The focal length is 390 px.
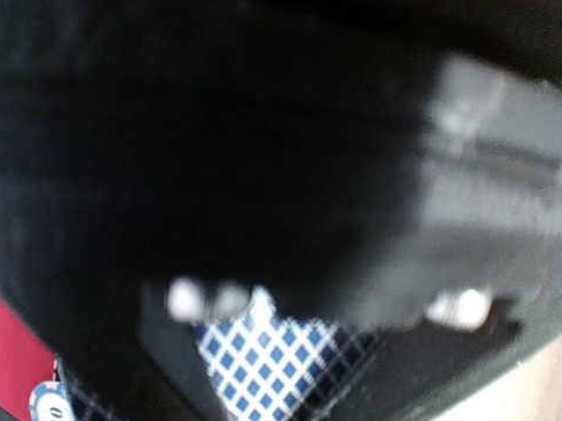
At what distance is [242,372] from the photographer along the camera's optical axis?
59 millimetres

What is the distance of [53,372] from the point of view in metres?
0.172

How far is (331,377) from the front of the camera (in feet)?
0.198

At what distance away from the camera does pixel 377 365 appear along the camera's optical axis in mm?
56

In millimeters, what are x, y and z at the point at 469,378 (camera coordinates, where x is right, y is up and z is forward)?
(24, -21, 43)

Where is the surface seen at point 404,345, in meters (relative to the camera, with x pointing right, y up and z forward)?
(0.018, -0.020, 0.053)

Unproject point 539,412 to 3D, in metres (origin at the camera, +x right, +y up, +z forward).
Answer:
(0.126, -0.098, 0.145)

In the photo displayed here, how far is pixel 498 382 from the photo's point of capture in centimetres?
15.1

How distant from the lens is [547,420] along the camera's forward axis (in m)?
0.143

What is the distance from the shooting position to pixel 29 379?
173 millimetres

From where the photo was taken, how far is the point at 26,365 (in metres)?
0.175

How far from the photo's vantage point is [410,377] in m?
0.050
